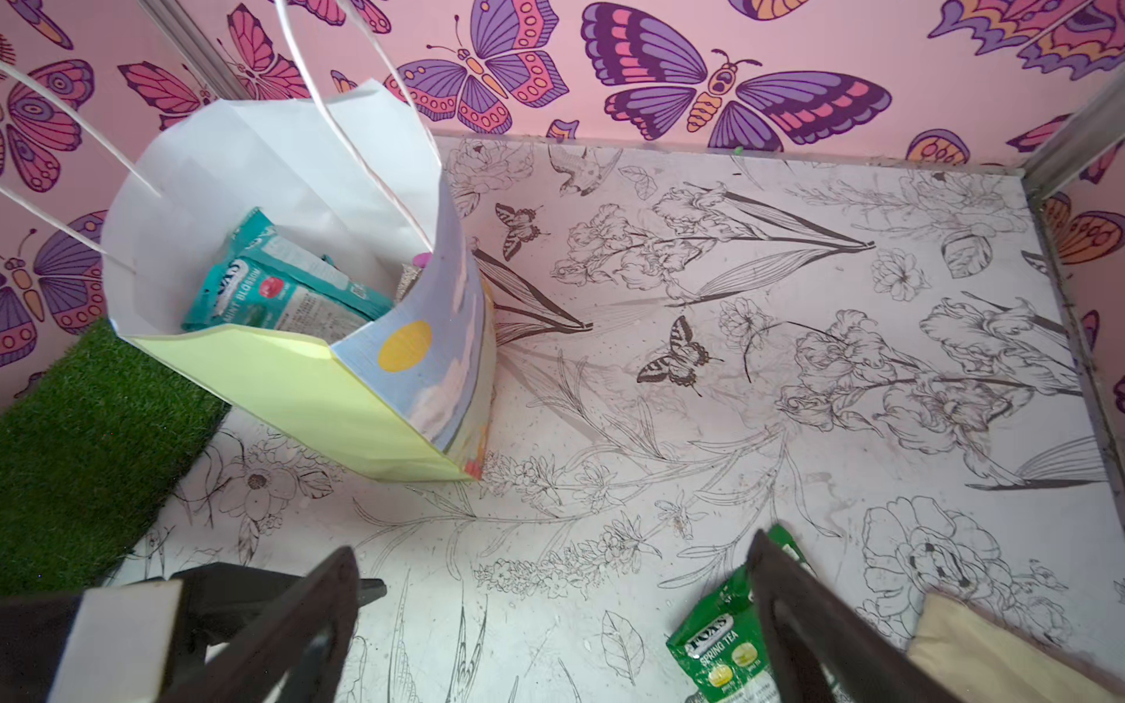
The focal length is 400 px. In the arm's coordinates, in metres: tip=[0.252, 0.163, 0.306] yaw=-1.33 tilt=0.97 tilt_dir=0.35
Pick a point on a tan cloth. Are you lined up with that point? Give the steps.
Tan cloth: at (990, 667)
Where the gripper would land if lowered vertically: (604, 574)
Error right in the image ≈ 0.276 m
Error up in the image ≈ -0.053 m
Image right, in the arm's axes = (cos(yaw), sin(yaw)) = (cos(-1.33), sin(-1.33)) = (0.238, -0.971)
Image up, in the arm's axes = (-sin(yaw), cos(yaw)) = (0.971, 0.238)
Move = error right * image right + error up * image up = 0.276 * (0.238, -0.971) + (-0.053) * (0.971, 0.238) = (0.014, -0.281) m
New position = tip + move = (0.252, 0.163) + (0.014, -0.281) = (0.266, -0.118) m
Length of the move = sqrt(0.014^2 + (-0.281)^2) = 0.281 m
Lined up (within 0.02 m)? 0.281 >= 0.02, so no
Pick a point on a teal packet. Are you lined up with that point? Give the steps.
Teal packet: at (716, 645)
Where the gripper would land if lowered vertically: (604, 574)
Error right in the image ≈ 0.084 m
Error up in the image ≈ -0.044 m
Image right, in the arm's axes = (cos(yaw), sin(yaw)) = (cos(-1.33), sin(-1.33)) = (0.238, -0.971)
Image up, in the arm's axes = (-sin(yaw), cos(yaw)) = (0.971, 0.238)
Move = error right * image right + error up * image up = 0.084 * (0.238, -0.971) + (-0.044) * (0.971, 0.238) = (-0.023, -0.092) m
New position = tip + move = (0.252, 0.163) + (-0.023, -0.092) = (0.229, 0.071) m
Length of the move = sqrt((-0.023)^2 + (-0.092)^2) = 0.095 m
Lined up (within 0.02 m)? 0.095 >= 0.02, so no
